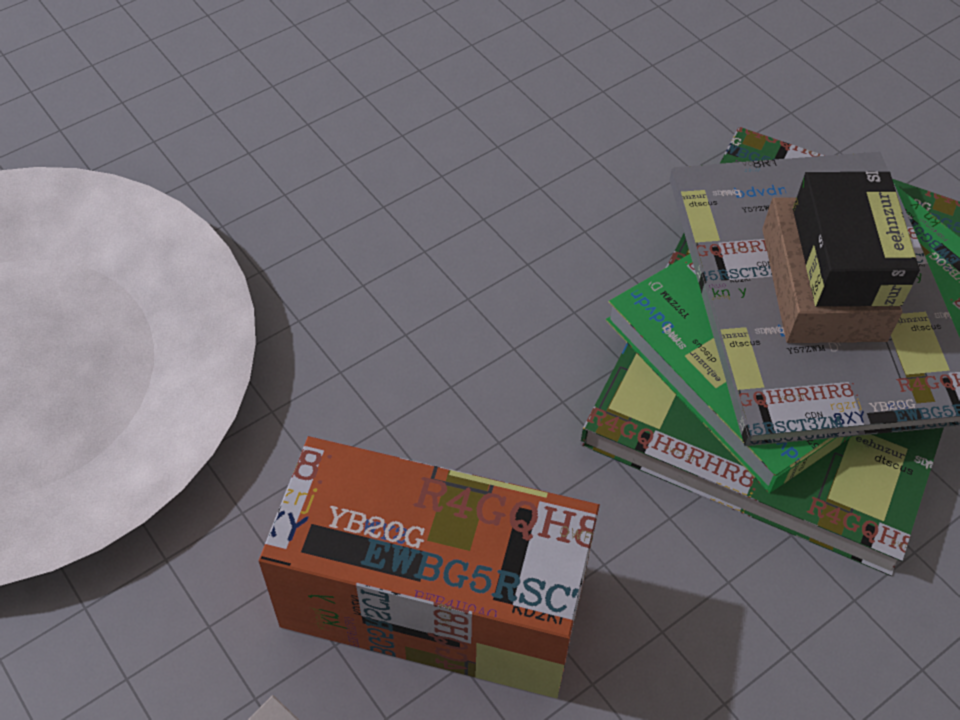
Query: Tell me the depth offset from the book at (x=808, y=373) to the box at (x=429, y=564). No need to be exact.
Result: -0.09 metres
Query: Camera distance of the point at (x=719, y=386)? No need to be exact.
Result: 0.58 metres
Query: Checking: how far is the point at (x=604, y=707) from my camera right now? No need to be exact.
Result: 0.53 metres
